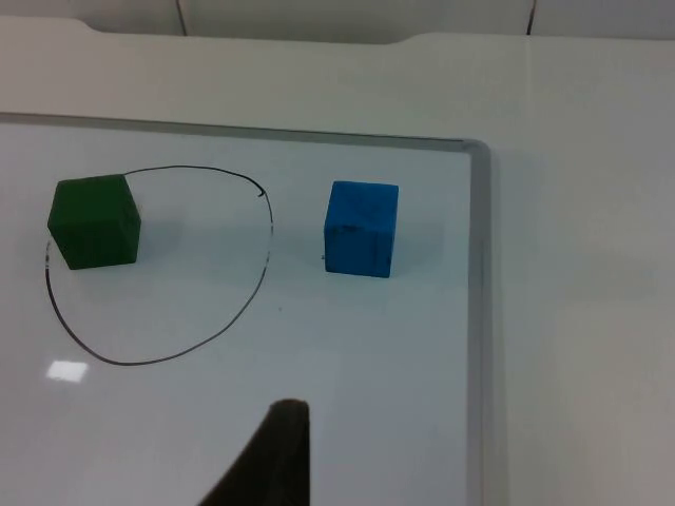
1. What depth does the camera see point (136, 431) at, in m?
around 0.403 meters
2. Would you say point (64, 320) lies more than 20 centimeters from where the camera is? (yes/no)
yes
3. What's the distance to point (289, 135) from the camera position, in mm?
around 595 millimeters
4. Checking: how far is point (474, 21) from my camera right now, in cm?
around 71.2 centimeters
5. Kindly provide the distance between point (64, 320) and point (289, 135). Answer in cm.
around 25.7 centimeters
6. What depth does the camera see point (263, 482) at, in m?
around 0.087 meters
